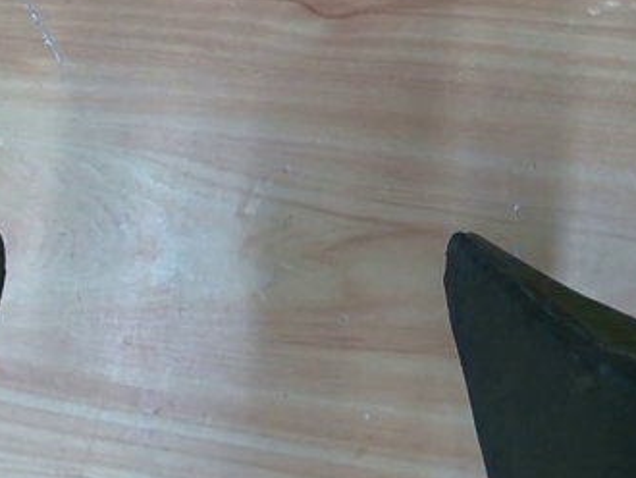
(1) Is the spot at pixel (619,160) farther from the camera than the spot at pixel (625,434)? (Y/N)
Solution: Y
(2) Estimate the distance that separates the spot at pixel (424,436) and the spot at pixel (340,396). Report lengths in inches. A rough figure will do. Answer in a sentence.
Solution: From the spot at pixel (424,436) to the spot at pixel (340,396) it is 1 inch.
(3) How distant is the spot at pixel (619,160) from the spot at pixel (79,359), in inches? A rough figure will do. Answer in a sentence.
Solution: The straight-line distance between the spot at pixel (79,359) and the spot at pixel (619,160) is 7 inches.
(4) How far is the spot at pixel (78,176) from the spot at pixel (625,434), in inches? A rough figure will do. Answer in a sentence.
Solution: The real-world distance between the spot at pixel (78,176) and the spot at pixel (625,434) is approximately 7 inches.
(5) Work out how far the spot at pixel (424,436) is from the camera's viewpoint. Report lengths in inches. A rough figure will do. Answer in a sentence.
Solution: By my estimate, the spot at pixel (424,436) is 9 inches from the camera.
